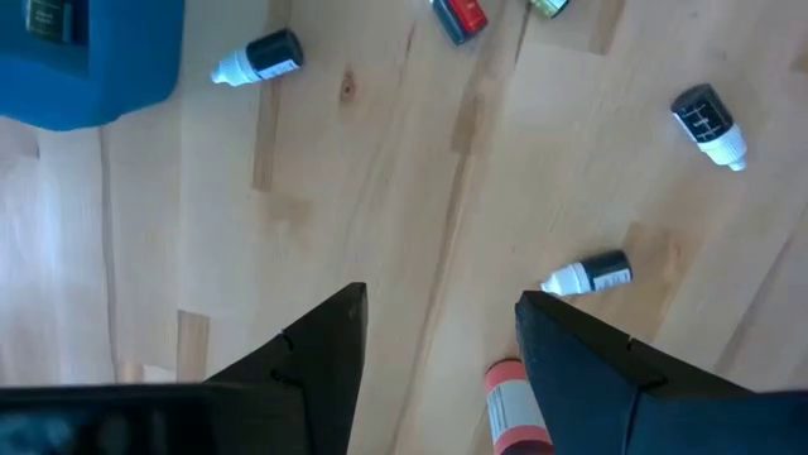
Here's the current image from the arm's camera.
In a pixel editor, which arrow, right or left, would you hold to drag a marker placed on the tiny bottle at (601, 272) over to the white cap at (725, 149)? right
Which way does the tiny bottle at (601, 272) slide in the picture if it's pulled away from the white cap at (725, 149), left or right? left
